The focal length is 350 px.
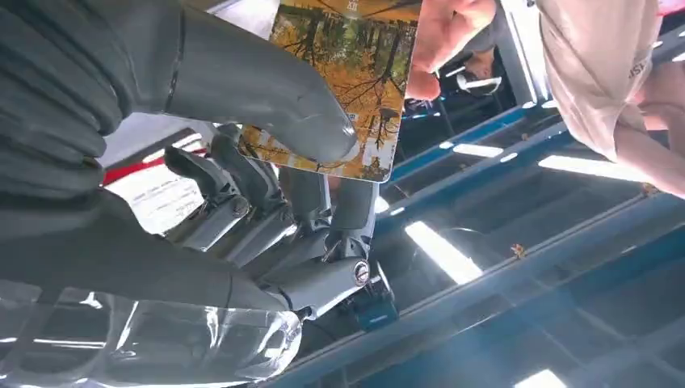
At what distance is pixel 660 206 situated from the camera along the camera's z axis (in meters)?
2.231

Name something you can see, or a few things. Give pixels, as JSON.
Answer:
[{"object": "card", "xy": [355, 81]}]

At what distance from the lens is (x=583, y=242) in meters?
2.280

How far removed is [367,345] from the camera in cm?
233.8

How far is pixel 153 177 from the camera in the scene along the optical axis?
243.90 inches

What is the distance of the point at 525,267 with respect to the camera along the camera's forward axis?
7.619ft
